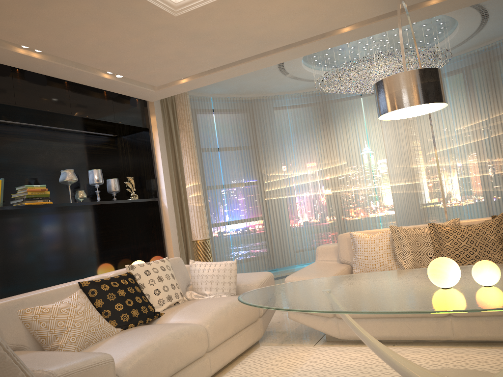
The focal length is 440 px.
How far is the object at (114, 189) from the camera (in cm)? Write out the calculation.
Endpoints: (112, 178), (115, 200)
Actual span ≈ 27.5 cm
Span in the image = √((115 − 112)² + (200 − 178)²) = 22 px
Distance from the camera = focal length × actual span ÷ span in the image = 440 × 27.5 ÷ 22 = 550.0 cm
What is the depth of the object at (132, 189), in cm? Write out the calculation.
Endpoints: (127, 176), (133, 199)
Actual span ≈ 28.9 cm
Span in the image = √((133 − 127)² + (199 − 176)²) = 24 px
Distance from the camera = focal length × actual span ÷ span in the image = 440 × 28.9 ÷ 24 = 529.8 cm
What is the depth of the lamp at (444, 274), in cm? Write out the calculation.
Endpoints: (427, 272), (461, 272)
Actual span ≈ 15.8 cm
Span in the image = 461 − 427 = 34 px
Distance from the camera = focal length × actual span ÷ span in the image = 440 × 15.8 ÷ 34 = 204.5 cm
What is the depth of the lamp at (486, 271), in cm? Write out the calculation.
Endpoints: (471, 273), (501, 273)
Actual span ≈ 13.3 cm
Span in the image = 501 − 471 = 30 px
Distance from the camera = focal length × actual span ÷ span in the image = 440 × 13.3 ÷ 30 = 195.1 cm
